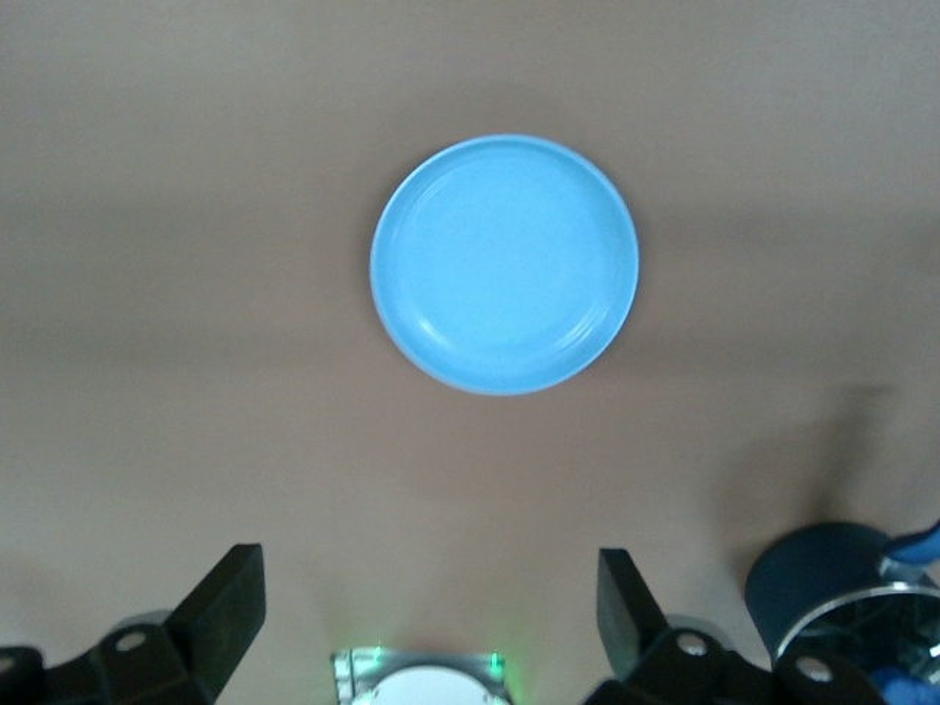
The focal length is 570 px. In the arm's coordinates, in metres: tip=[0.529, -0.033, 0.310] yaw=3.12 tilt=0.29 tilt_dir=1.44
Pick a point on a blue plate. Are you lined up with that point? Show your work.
Blue plate: pixel (504, 270)
Where the gripper would land: (467, 279)
Gap right in the image ≈ 0.028 m
Gap up in the image ≈ 0.007 m
Image right, in the arm's axes = (cos(yaw), sin(yaw)) = (cos(3.12), sin(3.12)) = (-1.000, 0.022)
Image up, in the arm's axes = (-sin(yaw), cos(yaw)) = (-0.022, -1.000)
Move = gap right × image right + gap up × image up = 0.028 × (-1.000, 0.022) + 0.007 × (-0.022, -1.000) = (-0.028, -0.006) m
Target = tip + move = (0.529, -0.033) + (-0.028, -0.006) = (0.501, -0.039) m
Length of the move = √((-0.028)² + (-0.006)²) = 0.029 m
Lined up (within 0.02 m)? 0.029 ≥ 0.02, so no
